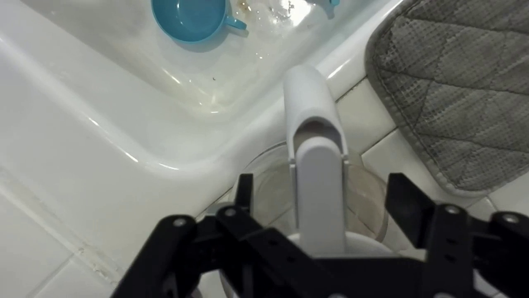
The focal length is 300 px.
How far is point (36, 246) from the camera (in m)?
0.303
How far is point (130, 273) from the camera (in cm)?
8.7
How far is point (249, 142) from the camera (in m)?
0.292
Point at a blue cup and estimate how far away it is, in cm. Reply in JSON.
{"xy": [190, 18], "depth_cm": 42.3}
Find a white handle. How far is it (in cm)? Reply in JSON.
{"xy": [322, 194], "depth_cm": 13.5}
